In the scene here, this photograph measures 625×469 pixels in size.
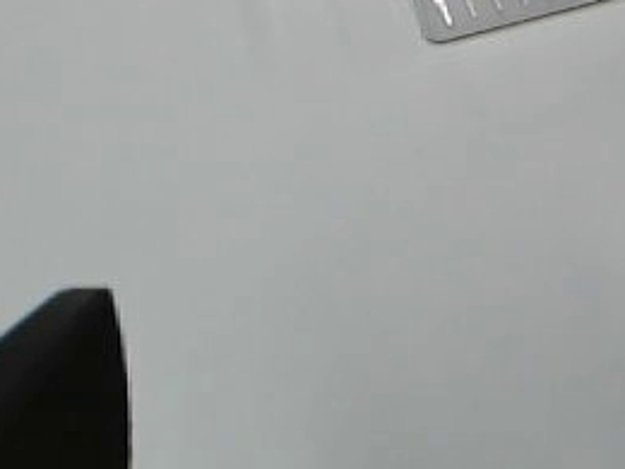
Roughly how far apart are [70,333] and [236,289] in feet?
1.025

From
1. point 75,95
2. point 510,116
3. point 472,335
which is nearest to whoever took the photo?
point 472,335

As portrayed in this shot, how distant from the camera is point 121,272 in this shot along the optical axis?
43.3 cm

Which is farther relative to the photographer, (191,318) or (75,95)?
(75,95)

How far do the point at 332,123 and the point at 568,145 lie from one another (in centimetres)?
9.0

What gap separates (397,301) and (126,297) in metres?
0.094

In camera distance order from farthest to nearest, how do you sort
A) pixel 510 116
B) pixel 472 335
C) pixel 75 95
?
1. pixel 75 95
2. pixel 510 116
3. pixel 472 335

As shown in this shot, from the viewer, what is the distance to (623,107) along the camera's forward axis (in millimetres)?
439

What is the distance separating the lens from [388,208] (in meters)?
0.431

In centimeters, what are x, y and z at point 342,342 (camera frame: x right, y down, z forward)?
(1.0, 3.5, 40.5)

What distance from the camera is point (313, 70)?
471mm

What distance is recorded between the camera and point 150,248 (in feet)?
1.433

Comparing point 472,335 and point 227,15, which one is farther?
point 227,15

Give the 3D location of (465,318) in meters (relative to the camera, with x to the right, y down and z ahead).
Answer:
(0.051, 0.028, 0.402)

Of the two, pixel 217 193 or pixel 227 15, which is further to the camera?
pixel 227 15

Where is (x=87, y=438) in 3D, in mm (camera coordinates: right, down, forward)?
(-20, 18, 114)

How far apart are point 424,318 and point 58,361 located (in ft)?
0.997

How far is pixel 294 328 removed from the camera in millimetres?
411

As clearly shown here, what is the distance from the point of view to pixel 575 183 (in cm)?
42.4

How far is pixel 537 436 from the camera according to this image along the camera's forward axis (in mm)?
377

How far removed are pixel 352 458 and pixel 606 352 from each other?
8.8 cm

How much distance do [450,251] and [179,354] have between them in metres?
0.097

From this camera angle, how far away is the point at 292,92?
0.467 metres
